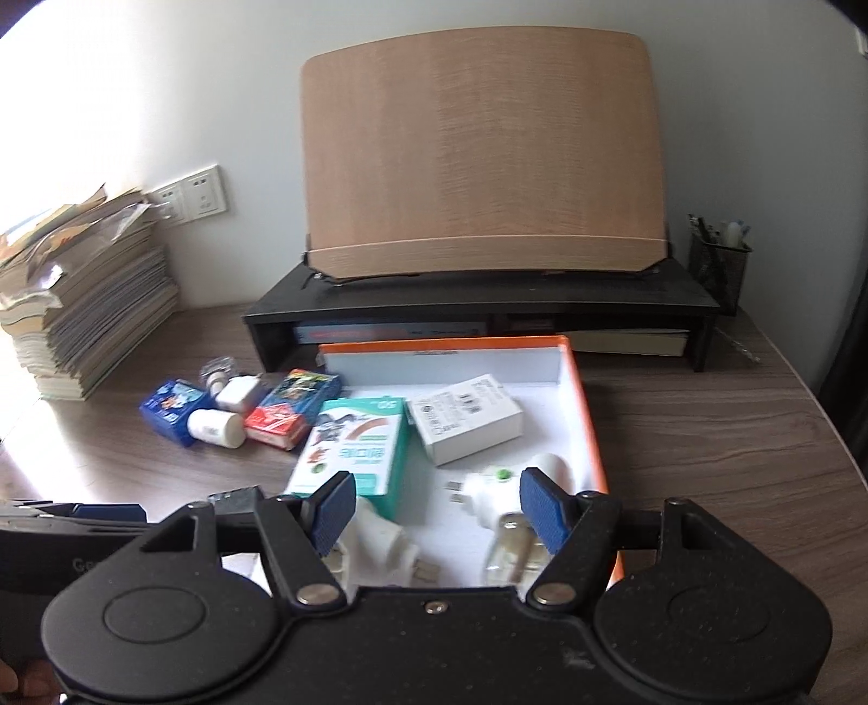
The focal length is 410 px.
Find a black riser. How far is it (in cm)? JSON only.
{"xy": [489, 309], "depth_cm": 36.0}
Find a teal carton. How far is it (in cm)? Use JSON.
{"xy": [358, 456], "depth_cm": 27.7}
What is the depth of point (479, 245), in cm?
38.4
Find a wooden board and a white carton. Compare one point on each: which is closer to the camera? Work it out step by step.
Wooden board: at (483, 152), depth ≈ 35.9 cm
White carton: at (467, 418), depth ≈ 30.3 cm
Compare the depths: 30.3 < 35.9
Closer to the camera: white carton
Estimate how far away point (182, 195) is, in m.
0.539
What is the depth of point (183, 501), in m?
0.296
